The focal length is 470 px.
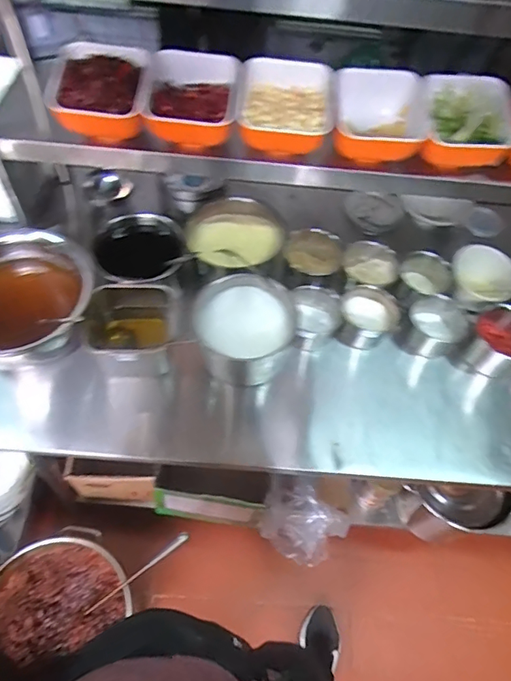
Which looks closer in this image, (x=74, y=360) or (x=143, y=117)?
(x=143, y=117)

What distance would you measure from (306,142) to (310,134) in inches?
1.35

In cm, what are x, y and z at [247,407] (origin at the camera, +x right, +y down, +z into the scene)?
(-1.6, 13.9, 96.3)

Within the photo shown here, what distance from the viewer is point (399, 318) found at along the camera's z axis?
39.69 inches

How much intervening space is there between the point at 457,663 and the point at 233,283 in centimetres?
133.9

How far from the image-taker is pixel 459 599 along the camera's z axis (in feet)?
4.859

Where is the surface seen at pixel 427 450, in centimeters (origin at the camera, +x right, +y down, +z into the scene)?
(32.4, 20.8, 88.0)

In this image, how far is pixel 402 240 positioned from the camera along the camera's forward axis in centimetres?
129.1

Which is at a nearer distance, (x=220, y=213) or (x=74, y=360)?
(x=74, y=360)

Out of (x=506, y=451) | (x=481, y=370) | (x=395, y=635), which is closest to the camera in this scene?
(x=506, y=451)

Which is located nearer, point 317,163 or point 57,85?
point 57,85

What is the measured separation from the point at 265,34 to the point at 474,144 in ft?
5.745

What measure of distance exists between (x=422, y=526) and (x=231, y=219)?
1.029 meters

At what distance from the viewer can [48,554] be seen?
3.950 ft

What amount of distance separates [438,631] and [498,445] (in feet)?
2.911

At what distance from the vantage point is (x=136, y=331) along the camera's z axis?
0.962 metres

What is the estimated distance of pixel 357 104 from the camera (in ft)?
2.913

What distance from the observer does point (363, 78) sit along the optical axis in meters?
0.855

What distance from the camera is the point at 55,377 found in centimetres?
95.0

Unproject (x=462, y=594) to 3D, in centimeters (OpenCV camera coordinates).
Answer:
(66.3, 81.1, 148.7)

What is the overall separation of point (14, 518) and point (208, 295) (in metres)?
0.972

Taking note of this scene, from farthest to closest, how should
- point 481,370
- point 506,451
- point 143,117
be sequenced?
point 481,370 > point 506,451 > point 143,117

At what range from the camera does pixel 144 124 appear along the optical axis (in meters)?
0.808
